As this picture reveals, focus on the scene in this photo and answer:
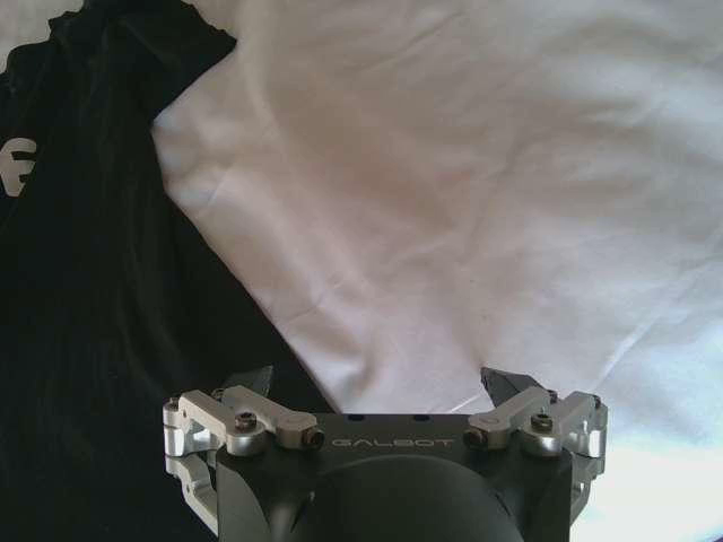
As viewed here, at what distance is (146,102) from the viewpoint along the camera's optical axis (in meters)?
0.388

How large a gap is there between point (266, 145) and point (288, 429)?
243mm

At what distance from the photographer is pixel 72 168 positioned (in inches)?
15.23

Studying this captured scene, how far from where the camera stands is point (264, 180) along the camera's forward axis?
1.005 ft

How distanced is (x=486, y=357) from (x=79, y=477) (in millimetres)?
257

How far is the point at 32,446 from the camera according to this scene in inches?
11.48

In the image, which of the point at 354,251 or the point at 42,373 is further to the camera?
the point at 42,373

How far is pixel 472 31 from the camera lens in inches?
11.45

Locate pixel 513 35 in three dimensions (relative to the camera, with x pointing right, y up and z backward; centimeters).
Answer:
(10.0, 15.2, -28.0)

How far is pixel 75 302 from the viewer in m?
0.327

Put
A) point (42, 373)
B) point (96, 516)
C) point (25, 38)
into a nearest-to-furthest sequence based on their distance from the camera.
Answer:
point (96, 516)
point (42, 373)
point (25, 38)

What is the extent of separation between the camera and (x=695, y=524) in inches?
7.88

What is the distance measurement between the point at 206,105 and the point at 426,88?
18.5cm

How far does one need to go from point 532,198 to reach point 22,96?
55.3 cm

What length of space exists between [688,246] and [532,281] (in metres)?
0.074

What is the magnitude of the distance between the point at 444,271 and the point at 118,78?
0.360m

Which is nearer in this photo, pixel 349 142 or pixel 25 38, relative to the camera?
pixel 349 142

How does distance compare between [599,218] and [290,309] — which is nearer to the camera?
[599,218]

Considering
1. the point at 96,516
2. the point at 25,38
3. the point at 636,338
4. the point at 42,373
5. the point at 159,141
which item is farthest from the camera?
the point at 25,38

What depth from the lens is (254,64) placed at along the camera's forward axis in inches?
13.72

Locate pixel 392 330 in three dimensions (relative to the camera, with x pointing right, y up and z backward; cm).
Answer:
(1.9, -3.1, -24.5)

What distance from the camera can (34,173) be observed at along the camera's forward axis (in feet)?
1.318

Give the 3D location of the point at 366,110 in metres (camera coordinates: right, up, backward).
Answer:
(0.006, 0.109, -0.295)
